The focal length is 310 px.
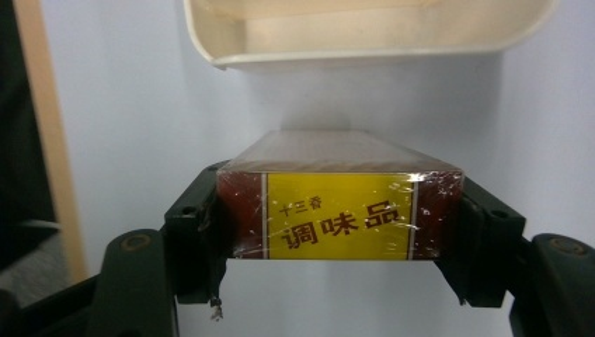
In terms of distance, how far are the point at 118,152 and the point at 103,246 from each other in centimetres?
7.5

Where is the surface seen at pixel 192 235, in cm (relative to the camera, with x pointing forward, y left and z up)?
(6.4, 2.2, -1.4)

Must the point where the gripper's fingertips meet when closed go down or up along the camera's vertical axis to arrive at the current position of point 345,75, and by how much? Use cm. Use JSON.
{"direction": "up", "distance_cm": 6.7}

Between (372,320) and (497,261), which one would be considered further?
(372,320)

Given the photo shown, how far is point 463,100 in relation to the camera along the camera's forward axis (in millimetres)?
198

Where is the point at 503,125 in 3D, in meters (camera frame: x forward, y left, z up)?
(0.200, -0.136, 0.028)

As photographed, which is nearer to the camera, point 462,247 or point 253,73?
point 462,247

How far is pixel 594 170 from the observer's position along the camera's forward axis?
20.3 centimetres

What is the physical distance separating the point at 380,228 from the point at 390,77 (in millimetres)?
155

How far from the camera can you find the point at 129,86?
0.206 m

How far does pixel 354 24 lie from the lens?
7.52 inches

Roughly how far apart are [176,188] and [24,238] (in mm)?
261

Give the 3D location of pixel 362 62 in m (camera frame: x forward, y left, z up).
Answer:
(0.196, -0.042, 0.068)

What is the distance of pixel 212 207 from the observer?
69mm

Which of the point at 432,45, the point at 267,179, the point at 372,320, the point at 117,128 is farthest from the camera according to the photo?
the point at 372,320

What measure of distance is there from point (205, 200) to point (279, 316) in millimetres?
199

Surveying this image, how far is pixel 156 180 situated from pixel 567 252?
0.221 metres

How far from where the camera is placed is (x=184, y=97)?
20.6cm

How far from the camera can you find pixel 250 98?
0.204m

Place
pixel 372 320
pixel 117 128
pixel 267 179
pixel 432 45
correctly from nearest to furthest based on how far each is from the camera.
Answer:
pixel 267 179 → pixel 432 45 → pixel 117 128 → pixel 372 320

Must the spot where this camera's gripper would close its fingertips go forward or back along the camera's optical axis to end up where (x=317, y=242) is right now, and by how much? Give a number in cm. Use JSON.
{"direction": "back", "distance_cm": 4.5}

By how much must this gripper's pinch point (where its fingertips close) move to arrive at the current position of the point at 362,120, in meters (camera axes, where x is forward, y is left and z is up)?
(0.091, -0.035, 0.039)

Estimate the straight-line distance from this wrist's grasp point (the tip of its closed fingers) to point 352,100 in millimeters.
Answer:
107

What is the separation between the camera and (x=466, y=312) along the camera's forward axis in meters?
0.227

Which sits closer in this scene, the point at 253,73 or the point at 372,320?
the point at 253,73

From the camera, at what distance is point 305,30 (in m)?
0.193

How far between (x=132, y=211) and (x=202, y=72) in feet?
0.374
